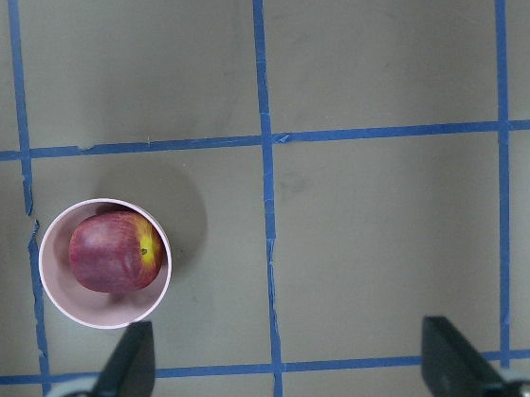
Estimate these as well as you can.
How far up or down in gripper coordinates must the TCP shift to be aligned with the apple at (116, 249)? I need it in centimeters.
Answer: Shift 3.1 centimeters down.
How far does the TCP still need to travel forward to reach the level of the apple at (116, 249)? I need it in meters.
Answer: 0.208 meters more.
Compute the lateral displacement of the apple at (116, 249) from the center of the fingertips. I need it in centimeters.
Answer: About 12.9 centimeters to the left, I think.
